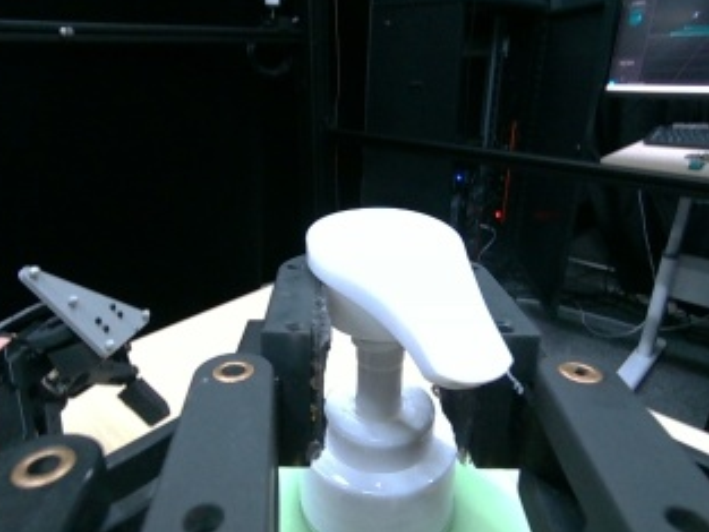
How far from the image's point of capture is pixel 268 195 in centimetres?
174.5

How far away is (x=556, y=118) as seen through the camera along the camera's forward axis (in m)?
1.768

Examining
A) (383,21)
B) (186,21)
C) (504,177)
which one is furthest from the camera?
(504,177)

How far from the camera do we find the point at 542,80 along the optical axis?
1879 mm

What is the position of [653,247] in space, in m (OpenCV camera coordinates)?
(1.126, -0.068, 1.889)

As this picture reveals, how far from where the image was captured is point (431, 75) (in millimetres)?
1624

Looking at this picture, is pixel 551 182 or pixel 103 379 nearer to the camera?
pixel 103 379

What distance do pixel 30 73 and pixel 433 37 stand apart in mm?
1142

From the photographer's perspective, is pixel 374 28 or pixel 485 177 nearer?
pixel 374 28

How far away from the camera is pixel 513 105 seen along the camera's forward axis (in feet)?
6.807

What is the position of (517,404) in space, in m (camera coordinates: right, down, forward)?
(0.026, 0.022, 0.079)

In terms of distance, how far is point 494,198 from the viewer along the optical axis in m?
2.211

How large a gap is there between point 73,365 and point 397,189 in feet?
4.951

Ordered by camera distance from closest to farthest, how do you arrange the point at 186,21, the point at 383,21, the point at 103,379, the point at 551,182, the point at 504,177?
the point at 103,379
the point at 186,21
the point at 383,21
the point at 551,182
the point at 504,177

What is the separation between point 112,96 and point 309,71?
0.592 meters

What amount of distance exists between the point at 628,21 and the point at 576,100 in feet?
0.858

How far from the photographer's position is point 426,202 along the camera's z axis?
174.0 cm

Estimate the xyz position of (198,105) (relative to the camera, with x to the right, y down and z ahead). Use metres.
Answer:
(-0.454, -0.467, 1.407)

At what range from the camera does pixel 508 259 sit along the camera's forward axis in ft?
7.313

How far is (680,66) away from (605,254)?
92.7cm

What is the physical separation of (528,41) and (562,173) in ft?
3.548

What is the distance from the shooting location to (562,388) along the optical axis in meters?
0.070
